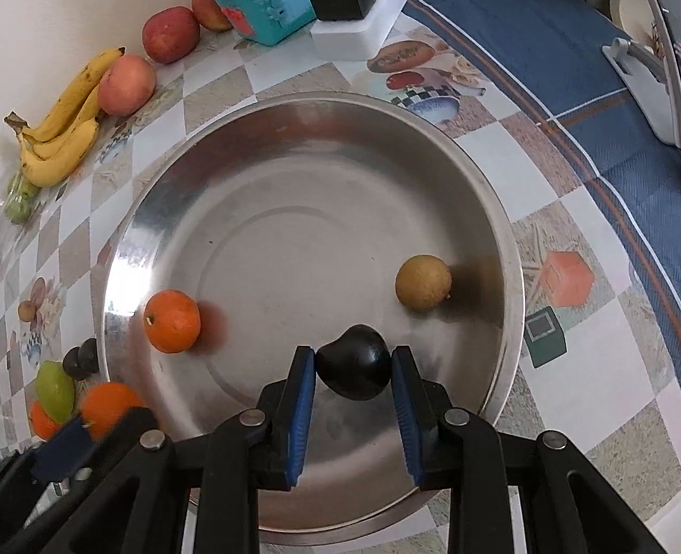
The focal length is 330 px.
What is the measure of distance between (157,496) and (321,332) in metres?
0.12

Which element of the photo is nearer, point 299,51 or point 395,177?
point 395,177

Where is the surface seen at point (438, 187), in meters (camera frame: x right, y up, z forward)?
(0.046, 0.042, 0.147)

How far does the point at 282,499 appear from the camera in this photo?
0.13 meters

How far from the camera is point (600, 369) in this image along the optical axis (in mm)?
118

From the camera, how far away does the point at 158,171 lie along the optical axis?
0.608ft

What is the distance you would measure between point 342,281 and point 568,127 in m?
0.17

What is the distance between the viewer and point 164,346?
0.16 m

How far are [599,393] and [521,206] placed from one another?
10.5 centimetres

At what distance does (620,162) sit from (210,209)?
268 mm

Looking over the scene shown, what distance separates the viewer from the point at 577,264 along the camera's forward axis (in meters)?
0.14

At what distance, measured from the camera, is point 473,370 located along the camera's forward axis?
122 millimetres

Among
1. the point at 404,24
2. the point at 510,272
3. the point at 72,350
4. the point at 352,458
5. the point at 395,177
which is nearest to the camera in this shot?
the point at 510,272

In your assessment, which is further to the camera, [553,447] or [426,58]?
[426,58]

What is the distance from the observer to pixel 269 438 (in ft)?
0.24

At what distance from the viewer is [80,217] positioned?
0.841ft

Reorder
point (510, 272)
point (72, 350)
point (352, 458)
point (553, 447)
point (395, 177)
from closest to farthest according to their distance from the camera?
point (553, 447), point (510, 272), point (352, 458), point (395, 177), point (72, 350)

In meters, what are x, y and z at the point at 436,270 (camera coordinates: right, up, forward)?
(0.040, 0.003, 0.133)

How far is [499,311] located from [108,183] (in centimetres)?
33.6

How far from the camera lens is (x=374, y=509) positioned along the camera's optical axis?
105mm

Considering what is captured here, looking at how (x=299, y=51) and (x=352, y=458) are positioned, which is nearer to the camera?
(x=352, y=458)

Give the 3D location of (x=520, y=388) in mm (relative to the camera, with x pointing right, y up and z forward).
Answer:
(82, -51, 129)
